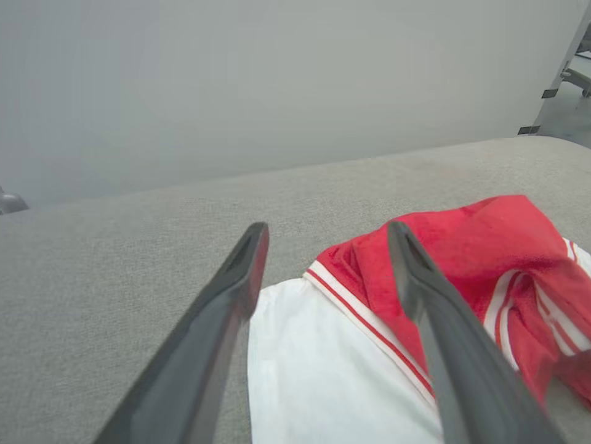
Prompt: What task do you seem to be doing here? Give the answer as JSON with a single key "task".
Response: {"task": "handling a piece of clothing on a table, perhaps to pick it up or fold it"}

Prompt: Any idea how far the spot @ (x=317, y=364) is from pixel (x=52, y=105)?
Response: ~58.4 centimeters

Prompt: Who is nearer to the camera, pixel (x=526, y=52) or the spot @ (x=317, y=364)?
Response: the spot @ (x=317, y=364)

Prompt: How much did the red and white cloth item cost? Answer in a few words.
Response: Can't tell from the photo.

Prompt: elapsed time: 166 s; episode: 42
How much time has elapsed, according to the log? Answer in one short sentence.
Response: The elapsed time is 166 s.

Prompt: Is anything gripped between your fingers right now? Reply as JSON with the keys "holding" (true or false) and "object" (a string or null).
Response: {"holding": false, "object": null}

